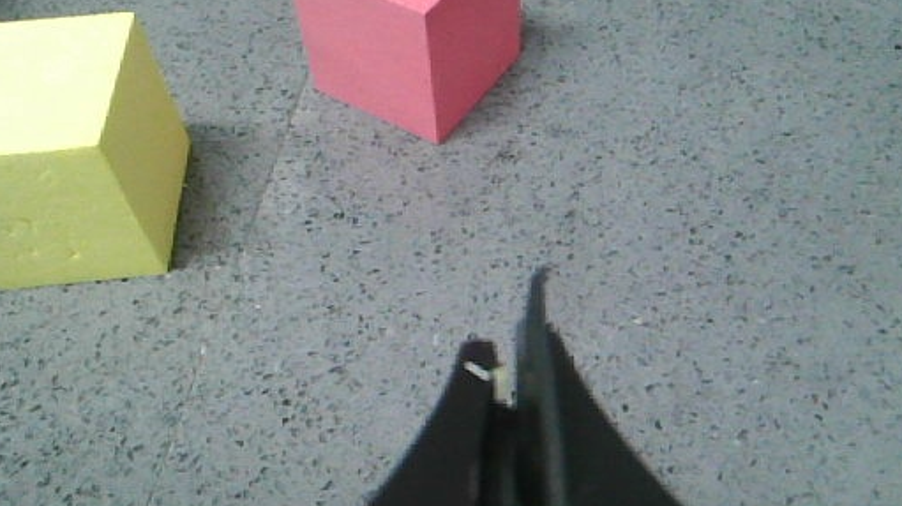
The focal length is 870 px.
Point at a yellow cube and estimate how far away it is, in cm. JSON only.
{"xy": [62, 133], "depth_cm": 24.4}
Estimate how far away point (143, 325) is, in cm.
27.3
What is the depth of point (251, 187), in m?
0.310
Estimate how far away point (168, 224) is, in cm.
29.1
